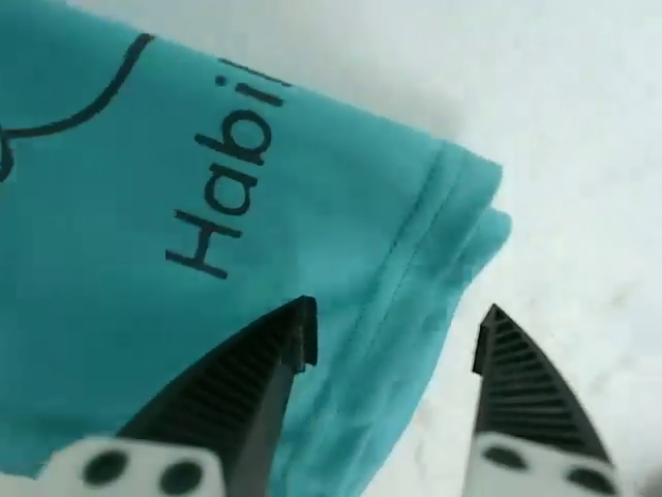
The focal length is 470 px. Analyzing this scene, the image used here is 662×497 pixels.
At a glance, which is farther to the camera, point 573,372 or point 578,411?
point 573,372

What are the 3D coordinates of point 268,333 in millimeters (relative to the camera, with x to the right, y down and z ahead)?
(-18, 21, 113)

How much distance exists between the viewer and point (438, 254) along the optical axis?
0.137m

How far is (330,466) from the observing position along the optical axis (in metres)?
0.153

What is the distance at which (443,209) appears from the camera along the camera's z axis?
13.2cm

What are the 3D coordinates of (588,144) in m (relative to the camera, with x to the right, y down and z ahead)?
(0.076, -0.032, 0.144)

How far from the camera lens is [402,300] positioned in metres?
0.142

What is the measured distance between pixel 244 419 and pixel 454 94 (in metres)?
0.108

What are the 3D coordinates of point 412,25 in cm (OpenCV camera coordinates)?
(2.1, -6.5, 13.6)

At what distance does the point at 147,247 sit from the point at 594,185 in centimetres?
13.8

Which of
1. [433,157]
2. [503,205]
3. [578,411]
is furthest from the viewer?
[503,205]

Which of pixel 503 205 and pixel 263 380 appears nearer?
pixel 263 380

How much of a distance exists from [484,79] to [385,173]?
0.043 m

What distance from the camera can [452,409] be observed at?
17.4cm

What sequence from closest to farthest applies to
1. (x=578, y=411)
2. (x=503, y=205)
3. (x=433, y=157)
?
(x=578, y=411) → (x=433, y=157) → (x=503, y=205)

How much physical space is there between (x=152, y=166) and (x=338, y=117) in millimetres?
54

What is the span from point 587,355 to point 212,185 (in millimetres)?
139

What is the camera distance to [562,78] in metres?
0.139

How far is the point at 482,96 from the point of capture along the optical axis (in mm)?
141

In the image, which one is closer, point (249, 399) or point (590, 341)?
point (249, 399)

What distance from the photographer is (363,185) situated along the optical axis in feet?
0.436

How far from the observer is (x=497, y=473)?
0.072 metres
